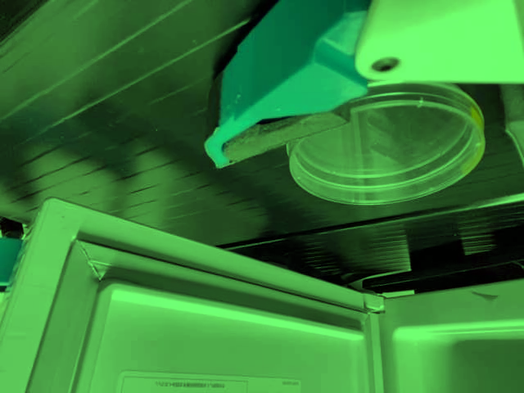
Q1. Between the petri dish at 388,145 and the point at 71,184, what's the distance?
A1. about 22.4 cm

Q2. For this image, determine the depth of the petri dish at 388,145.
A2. about 20.5 cm

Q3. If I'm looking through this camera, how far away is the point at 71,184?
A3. about 27.5 cm

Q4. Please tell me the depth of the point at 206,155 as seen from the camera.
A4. about 23.0 cm

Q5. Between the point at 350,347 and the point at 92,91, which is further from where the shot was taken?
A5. the point at 350,347

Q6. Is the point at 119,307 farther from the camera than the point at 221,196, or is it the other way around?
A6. the point at 221,196

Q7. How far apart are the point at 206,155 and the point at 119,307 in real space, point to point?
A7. about 10.2 cm

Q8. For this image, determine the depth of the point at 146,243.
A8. about 23.4 cm

